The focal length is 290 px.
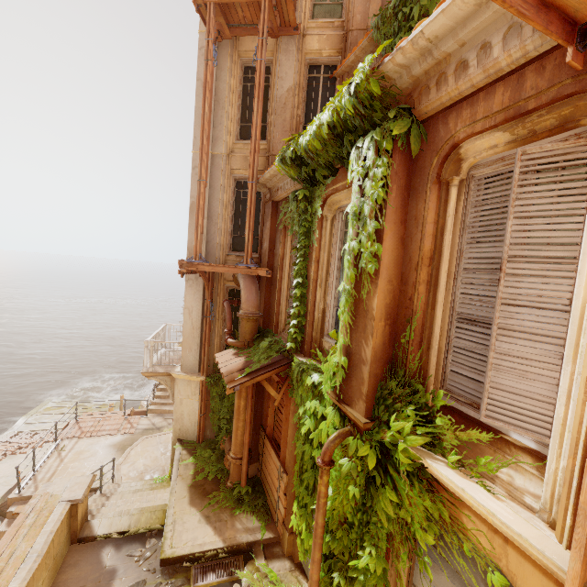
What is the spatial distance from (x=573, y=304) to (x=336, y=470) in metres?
3.74

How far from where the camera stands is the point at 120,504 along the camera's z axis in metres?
8.55

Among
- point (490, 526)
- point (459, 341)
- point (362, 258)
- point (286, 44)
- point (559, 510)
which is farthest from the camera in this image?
point (286, 44)

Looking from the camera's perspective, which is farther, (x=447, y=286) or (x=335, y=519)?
(x=335, y=519)

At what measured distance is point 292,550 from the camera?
6809 millimetres

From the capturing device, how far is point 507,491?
8.86 feet

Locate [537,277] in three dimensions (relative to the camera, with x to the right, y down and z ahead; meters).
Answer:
(2.15, -0.14, 2.59)

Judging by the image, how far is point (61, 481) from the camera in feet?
23.0

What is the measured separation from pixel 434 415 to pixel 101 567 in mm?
7807

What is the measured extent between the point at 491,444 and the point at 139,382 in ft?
137

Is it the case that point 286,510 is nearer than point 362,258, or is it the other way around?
point 362,258

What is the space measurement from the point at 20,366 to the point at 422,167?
53398mm

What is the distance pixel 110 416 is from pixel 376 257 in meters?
17.7

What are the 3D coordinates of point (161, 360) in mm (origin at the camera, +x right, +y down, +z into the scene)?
(-5210, 2668, 11617)

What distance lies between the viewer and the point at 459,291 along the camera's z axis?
3.40m

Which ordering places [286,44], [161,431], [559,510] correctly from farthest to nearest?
[161,431] > [286,44] > [559,510]

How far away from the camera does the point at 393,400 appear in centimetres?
369

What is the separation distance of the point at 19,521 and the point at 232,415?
17.5 feet

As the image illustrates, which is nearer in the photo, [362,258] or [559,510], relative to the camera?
[559,510]

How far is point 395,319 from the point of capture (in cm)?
395

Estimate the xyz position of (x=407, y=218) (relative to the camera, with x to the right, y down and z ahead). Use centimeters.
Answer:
(149, -98, 383)

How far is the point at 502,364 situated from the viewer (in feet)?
9.00

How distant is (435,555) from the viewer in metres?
3.45
